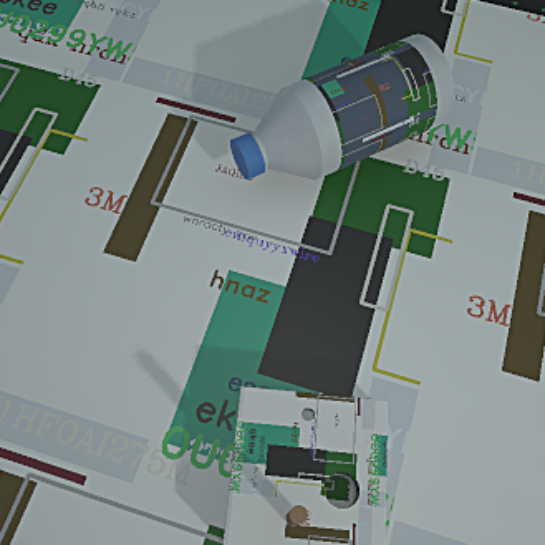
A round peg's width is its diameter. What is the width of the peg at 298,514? 1 cm.
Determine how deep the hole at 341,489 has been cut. 2 cm.
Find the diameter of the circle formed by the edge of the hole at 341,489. 2 cm.
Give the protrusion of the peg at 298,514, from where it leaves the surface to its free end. 5 cm.
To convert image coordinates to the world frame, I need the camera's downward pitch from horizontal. 65 deg.
